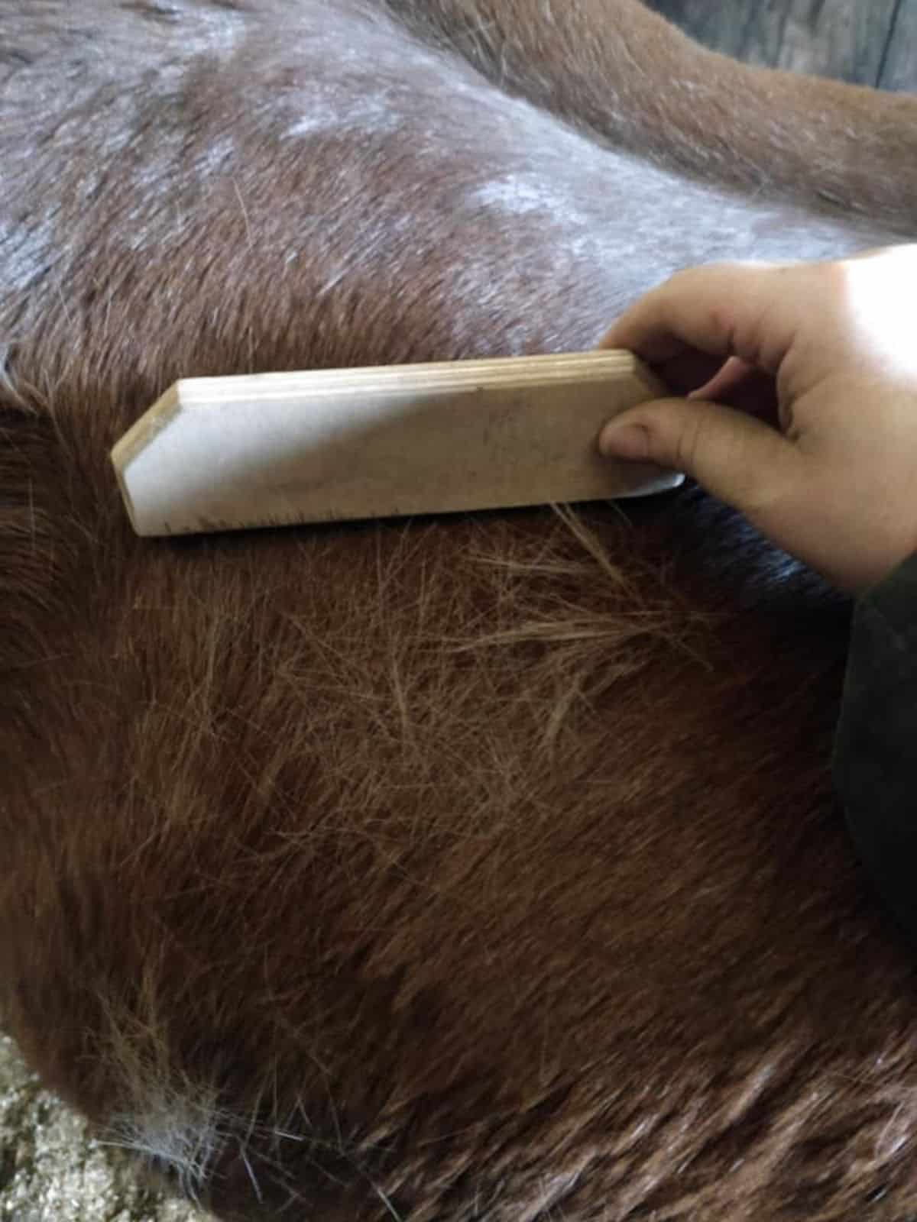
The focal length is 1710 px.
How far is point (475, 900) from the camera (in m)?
0.503
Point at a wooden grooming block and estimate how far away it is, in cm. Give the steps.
Pixel: (380, 444)
Opposite edges: (116, 468), (659, 390)
Size in pixels = sqrt((659 - 116)^2 + (468 - 390)^2) = 549 px
True size: about 16.5 cm
Depth = focal length * true size / size in pixels = 1710 * 16.5 / 549 = 51.4 cm
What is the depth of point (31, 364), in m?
0.548
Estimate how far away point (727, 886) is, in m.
0.493
